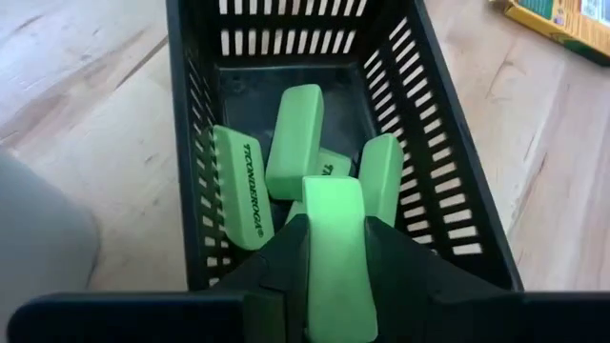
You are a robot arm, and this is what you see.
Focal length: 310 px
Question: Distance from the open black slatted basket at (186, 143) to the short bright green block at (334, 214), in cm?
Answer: Roughly 5.4 centimetres.

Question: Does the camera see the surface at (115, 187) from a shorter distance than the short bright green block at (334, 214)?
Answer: No.

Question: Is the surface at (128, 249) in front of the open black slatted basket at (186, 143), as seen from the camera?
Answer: No.

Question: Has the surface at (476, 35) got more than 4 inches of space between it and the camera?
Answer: Yes.

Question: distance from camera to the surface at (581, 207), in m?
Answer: Roughly 0.197 metres.

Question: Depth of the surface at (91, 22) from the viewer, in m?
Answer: Roughly 0.163 metres.

